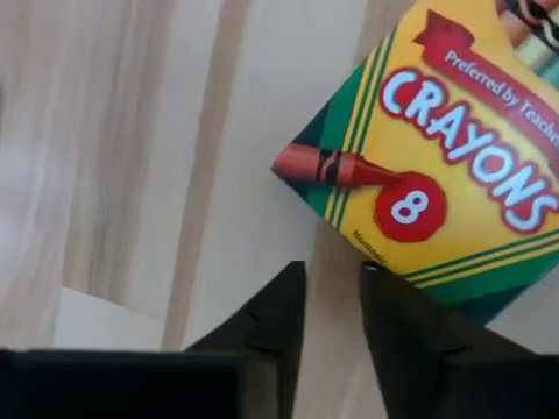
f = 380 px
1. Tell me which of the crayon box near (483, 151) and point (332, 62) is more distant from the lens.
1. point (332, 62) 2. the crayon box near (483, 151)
1
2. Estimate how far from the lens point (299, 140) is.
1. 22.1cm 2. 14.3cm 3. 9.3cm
3
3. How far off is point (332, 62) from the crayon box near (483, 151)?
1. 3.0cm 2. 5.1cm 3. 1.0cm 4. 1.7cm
2
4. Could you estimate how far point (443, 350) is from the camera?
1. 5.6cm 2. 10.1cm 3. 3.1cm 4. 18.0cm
1
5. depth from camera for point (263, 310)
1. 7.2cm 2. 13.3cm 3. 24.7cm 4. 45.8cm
1
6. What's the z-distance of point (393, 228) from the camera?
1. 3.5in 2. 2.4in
1
